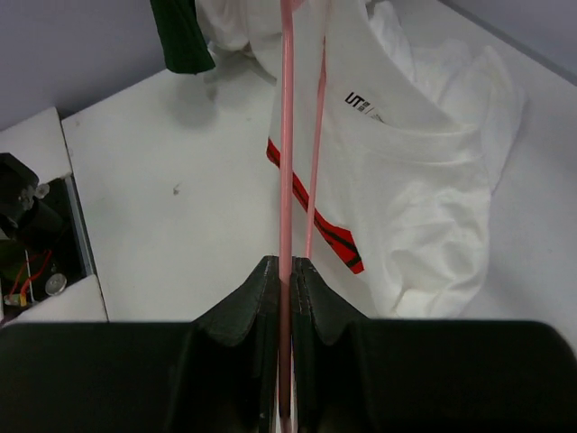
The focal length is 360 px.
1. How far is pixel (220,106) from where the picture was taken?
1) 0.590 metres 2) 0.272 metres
1) 0.590 metres
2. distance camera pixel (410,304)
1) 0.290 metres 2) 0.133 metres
1) 0.290 metres
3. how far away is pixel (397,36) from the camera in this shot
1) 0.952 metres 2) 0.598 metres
2) 0.598 metres
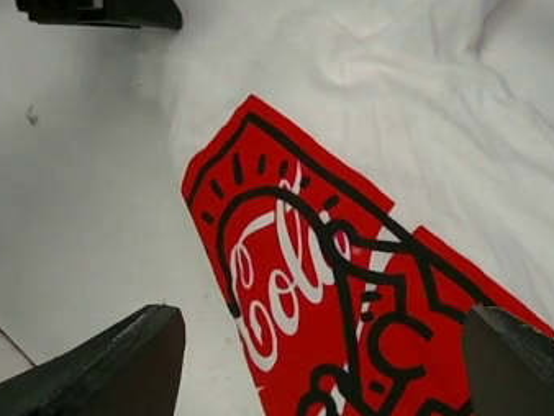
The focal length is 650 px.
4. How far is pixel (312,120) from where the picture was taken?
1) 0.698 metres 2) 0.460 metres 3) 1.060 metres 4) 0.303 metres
2) 0.460 metres
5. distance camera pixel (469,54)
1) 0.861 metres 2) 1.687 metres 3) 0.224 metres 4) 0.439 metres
4) 0.439 metres
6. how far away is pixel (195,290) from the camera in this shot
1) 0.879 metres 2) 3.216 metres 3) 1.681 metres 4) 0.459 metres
4) 0.459 metres
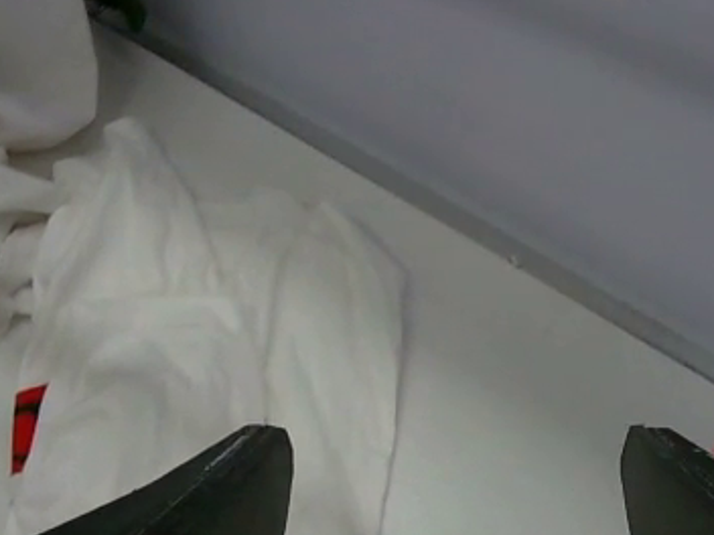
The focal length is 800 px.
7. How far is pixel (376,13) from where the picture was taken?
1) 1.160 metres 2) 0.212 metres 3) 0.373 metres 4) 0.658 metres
4) 0.658 metres
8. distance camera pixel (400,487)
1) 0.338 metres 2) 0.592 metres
2) 0.592 metres
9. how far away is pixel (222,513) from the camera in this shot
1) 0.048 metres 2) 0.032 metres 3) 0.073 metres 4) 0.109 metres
4) 0.109 metres
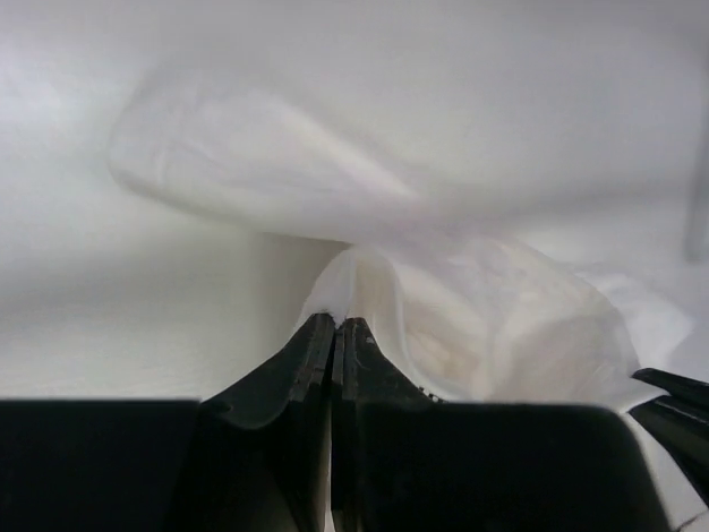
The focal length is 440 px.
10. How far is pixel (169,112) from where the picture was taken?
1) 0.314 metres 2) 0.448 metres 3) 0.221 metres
3) 0.221 metres
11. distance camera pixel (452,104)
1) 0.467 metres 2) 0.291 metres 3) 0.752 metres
2) 0.291 metres
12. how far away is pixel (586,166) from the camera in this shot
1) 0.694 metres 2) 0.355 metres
2) 0.355 metres
